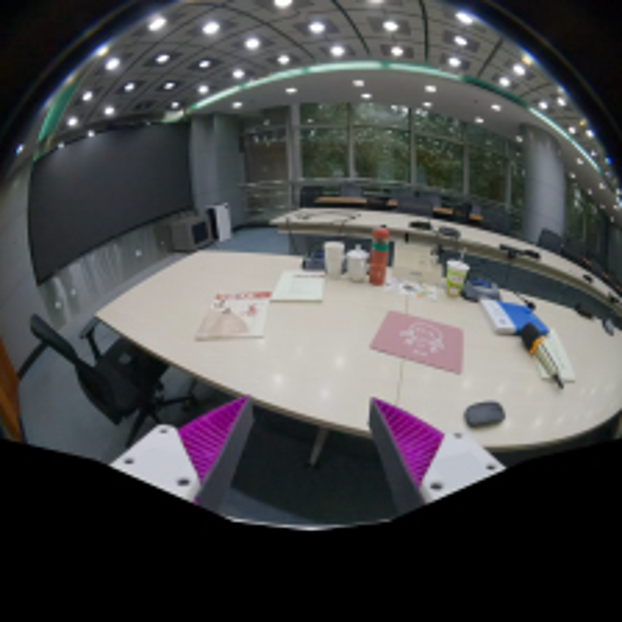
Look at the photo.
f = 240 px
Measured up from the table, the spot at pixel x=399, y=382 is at 0 cm.
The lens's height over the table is 42 cm.
